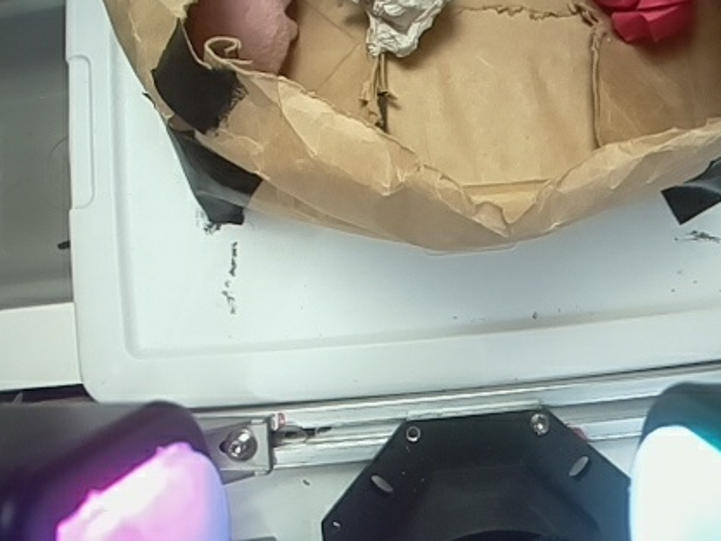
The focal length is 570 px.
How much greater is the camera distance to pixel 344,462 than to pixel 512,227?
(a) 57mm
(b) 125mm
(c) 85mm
b
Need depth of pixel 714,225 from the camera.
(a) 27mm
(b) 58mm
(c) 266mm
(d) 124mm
c
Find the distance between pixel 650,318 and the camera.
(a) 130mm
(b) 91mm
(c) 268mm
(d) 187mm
c
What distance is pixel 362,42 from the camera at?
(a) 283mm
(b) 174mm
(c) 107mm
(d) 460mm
a
